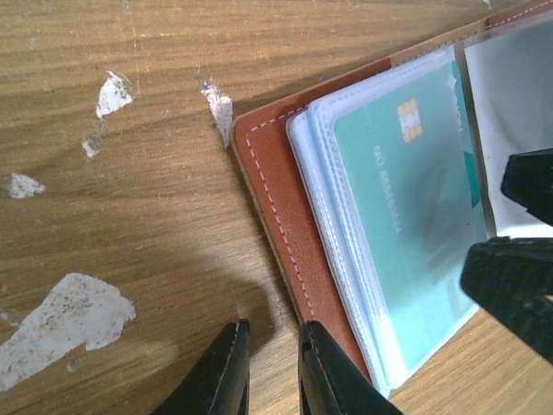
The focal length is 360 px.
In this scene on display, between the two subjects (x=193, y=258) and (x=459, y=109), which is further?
(x=459, y=109)

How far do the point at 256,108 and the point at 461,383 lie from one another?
5.80 inches

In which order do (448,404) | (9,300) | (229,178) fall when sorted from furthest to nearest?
(448,404) > (229,178) > (9,300)

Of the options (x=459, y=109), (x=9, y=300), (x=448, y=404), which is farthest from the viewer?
(x=448, y=404)

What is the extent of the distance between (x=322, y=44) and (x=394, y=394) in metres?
0.122

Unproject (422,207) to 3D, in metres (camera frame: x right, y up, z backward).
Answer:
(0.043, 0.000, -0.108)

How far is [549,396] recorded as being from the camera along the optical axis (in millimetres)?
202

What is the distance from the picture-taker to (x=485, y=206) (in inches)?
5.10

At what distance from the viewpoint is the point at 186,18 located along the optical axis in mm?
82

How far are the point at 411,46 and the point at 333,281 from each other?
0.261ft

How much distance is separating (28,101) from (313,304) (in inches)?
3.16

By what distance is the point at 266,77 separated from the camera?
0.307ft

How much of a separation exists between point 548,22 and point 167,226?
138 mm

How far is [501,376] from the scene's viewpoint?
173 millimetres

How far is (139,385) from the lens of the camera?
85 mm

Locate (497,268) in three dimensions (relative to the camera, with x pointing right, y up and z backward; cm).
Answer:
(5.1, -1.4, -8.4)

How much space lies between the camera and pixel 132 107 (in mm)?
78

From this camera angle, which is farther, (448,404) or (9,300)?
(448,404)

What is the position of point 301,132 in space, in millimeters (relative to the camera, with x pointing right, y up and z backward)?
(6, 17, -86)

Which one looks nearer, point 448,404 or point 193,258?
point 193,258

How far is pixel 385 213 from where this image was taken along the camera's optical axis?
3.92 inches

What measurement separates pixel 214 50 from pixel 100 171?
0.038 metres

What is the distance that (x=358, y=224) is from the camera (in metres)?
0.095
